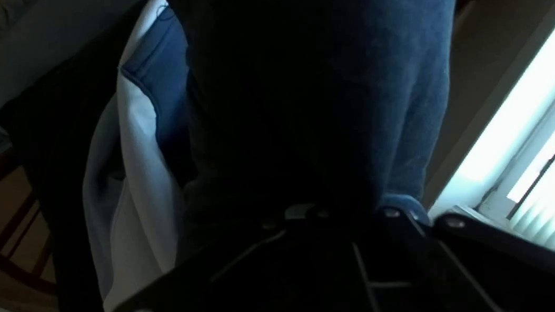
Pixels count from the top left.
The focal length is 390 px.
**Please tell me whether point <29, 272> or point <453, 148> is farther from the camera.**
point <453, 148>

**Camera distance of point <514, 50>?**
around 79.6cm

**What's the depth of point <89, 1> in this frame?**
around 67.0cm

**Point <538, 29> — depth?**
around 75.8cm

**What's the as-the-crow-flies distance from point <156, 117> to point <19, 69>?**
around 47.7cm

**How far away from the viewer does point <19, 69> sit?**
around 68.0cm

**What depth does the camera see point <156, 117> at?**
around 37.5cm

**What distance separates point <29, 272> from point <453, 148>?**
around 84.0cm

